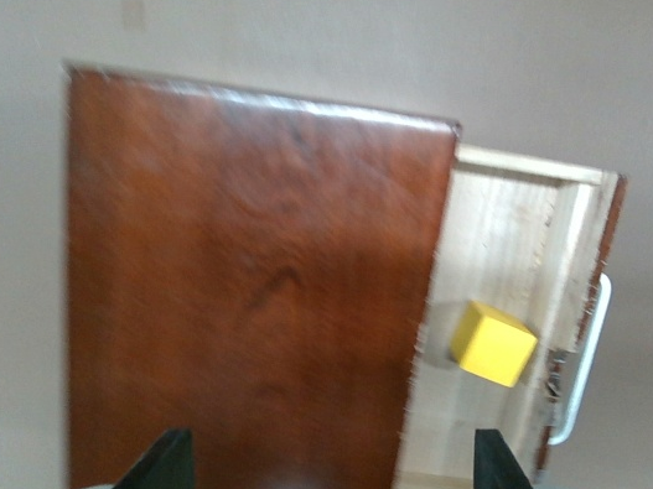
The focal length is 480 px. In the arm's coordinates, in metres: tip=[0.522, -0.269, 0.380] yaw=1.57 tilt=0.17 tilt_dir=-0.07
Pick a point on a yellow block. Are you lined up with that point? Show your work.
Yellow block: pixel (493, 342)
Spot straight below the gripper: (352, 288)
Error right in the image ~ 0.112 m
Error up in the image ~ -0.061 m
Image right, in the arm's axes = (cos(yaw), sin(yaw)) = (cos(1.57), sin(1.57)) = (0.001, 1.000)
Image up, in the arm's axes = (-sin(yaw), cos(yaw)) = (-1.000, 0.001)
Move = error right * image right + error up * image up = 0.112 * (0.001, 1.000) + (-0.061) * (-1.000, 0.001) = (0.061, 0.112) m
Goal = tip + move = (0.522, -0.269) + (0.061, 0.112) = (0.583, -0.157) m
Distance to move = sqrt(0.061**2 + 0.112**2) = 0.128 m
Lined up (within 0.02 m)? 0.128 >= 0.02, so no
